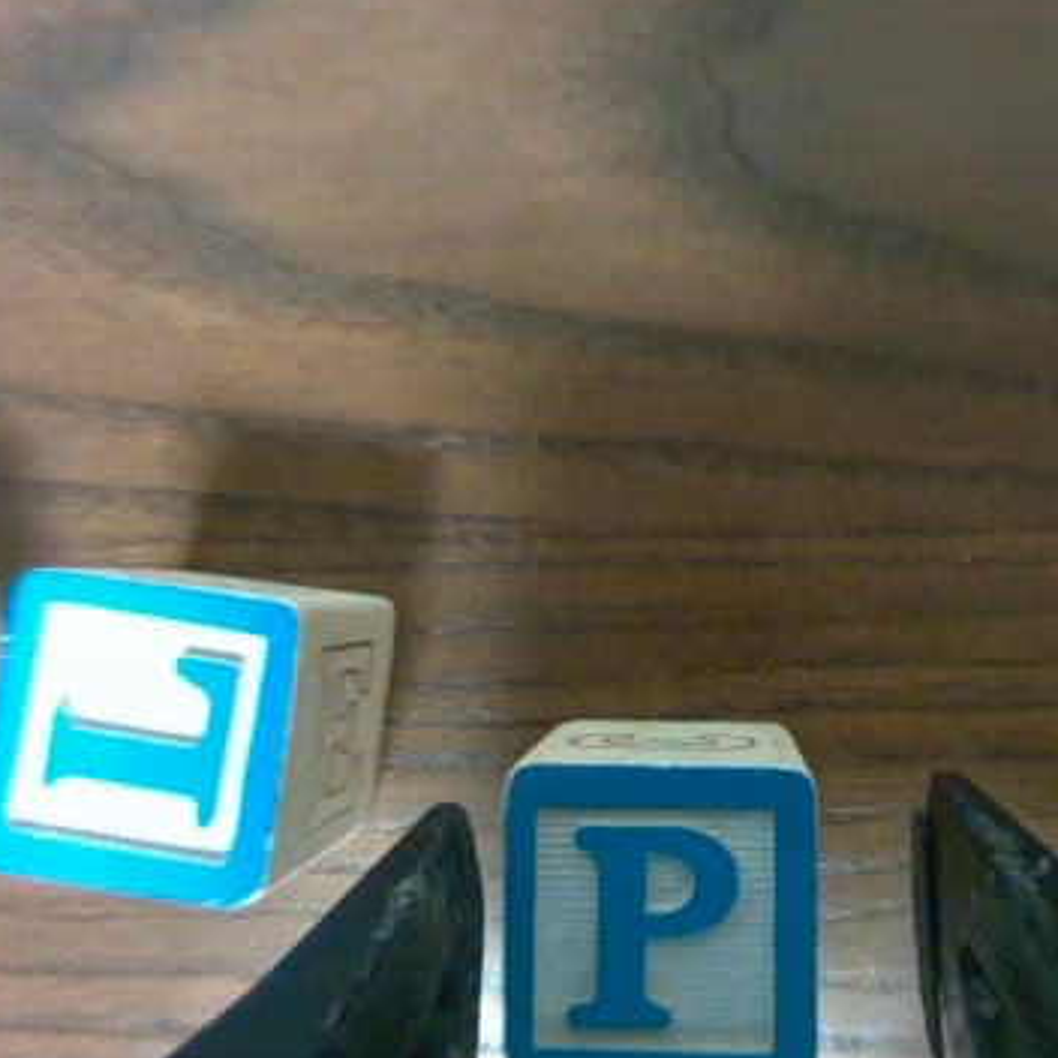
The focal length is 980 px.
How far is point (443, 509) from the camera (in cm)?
12.7
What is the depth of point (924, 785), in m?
0.12
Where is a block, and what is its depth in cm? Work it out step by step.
Position in the image: (659, 810)
Opposite edges: (506, 894), (816, 894)
Apparent span = 816 − 506 = 310 px
Real span ≈ 2.9 cm
Depth = focal length × real span ÷ apparent span = 980 × 2.9 ÷ 310 = 9.2 cm
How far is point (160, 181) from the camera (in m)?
0.13
